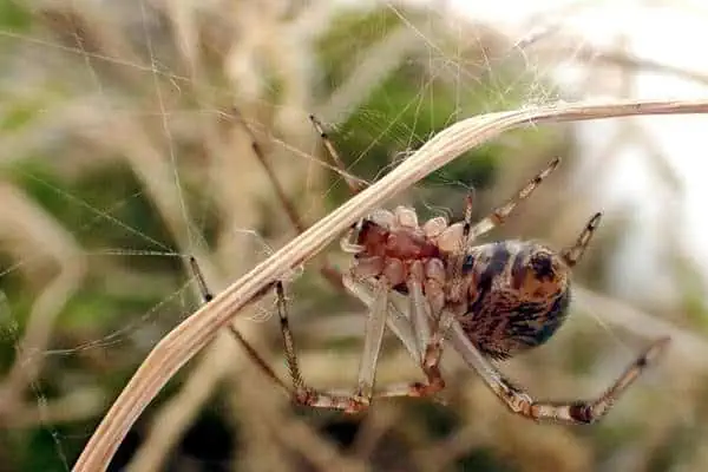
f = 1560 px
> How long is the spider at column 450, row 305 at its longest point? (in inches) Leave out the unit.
0.6
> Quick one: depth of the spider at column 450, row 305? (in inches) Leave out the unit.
2.1
